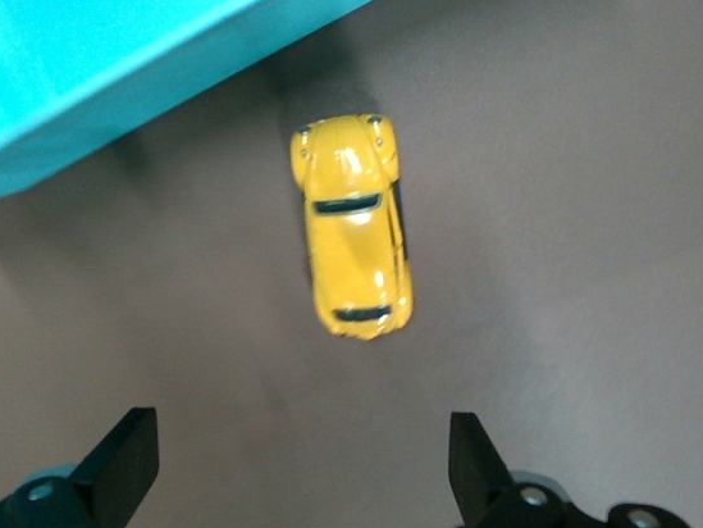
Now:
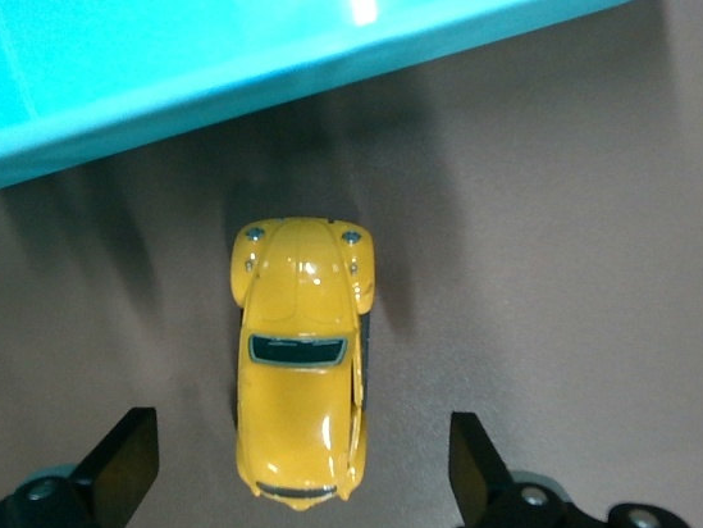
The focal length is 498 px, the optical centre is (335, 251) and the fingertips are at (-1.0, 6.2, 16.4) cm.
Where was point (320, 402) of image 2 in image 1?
[369, 238]
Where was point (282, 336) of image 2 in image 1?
[335, 197]
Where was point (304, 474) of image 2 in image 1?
[366, 296]
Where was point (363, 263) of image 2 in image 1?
[385, 138]
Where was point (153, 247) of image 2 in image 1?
[231, 162]
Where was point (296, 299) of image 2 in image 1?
[341, 169]
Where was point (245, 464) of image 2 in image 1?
[322, 298]
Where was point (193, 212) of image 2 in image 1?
[256, 130]
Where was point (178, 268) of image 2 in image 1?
[252, 174]
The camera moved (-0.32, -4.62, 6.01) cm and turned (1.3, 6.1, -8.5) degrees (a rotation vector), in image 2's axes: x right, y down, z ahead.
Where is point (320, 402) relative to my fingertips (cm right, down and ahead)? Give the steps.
Match in image 1: (369, 238)
Lens distortion: small
Without the rotation = (369, 238) rotated by (-1.3, -6.1, 8.5) degrees = (317, 251)
Shift in y = 251 − 402 = -151 px
Pixels from centre = 251 − 251 = 0 px
Depth = (focal length × move down − pixels from centre × move ahead) / shift = (498 × (-4.62) − 0 × 6.01) / (-151) = (-2300.76 − 0) / (-151) = -2300.76 / (-151) = 15.2 cm
Right of the camera = (x − centre x) × depth / focal length = (320 − 335) × 15.2 / 498 = -0.5 cm
Down from the camera = (y − centre y) × depth / focal length = (402 − 251) × 15.2 / 498 = 4.6 cm
Offset = (right, down, depth) − fingertips = (-0.5, 4.6, 15.2) − (-1.0, 6.2, 16.4) = (0.5, -1.6, -1.2) cm
Between the fingers? maybe
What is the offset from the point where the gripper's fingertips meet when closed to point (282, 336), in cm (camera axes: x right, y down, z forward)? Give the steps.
Match in image 1: (335, 197)
Lens distortion: small
Without the rotation = (335, 197) rotated by (-1.3, -6.1, 8.5) degrees = (289, 205)
Shift in y = 205 − 336 = -131 px
Pixels from centre = 205 − 251 = -46 px
Depth = (focal length × move down − pixels from centre × move ahead) / shift = (498 × (-4.62) − (-46) × 6.01) / (-131) = (-2300.76 − (-276.46)) / (-131) = -2024.3 / (-131) = 15.5 cm
Right of the camera = (x − centre x) × depth / focal length = (282 − 335) × 15.5 / 498 = -1.6 cm
Down from the camera = (y − centre y) × depth / focal length = (336 − 251) × 15.5 / 498 = 2.6 cm
Offset = (right, down, depth) − fingertips = (-1.6, 2.6, 15.5) − (-1.0, 6.2, 16.4) = (-0.6, -3.6, -0.9) cm
Between the fingers? no
